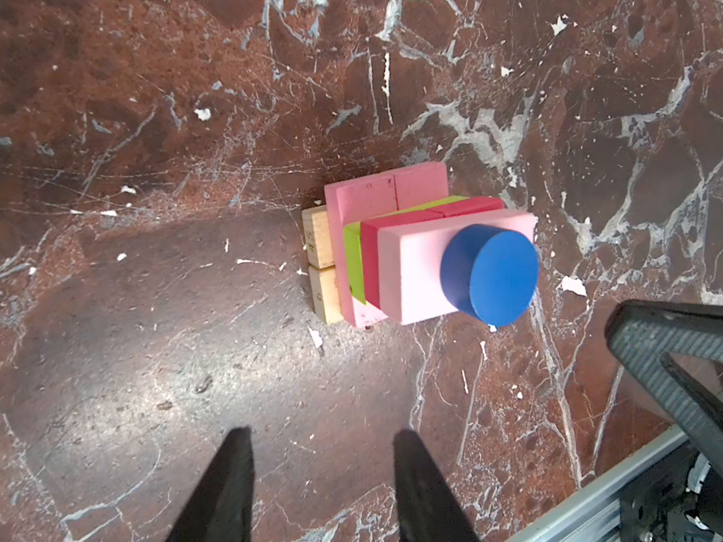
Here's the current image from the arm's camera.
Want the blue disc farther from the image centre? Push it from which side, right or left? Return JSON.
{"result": "left"}
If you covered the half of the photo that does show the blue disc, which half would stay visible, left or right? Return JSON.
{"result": "left"}
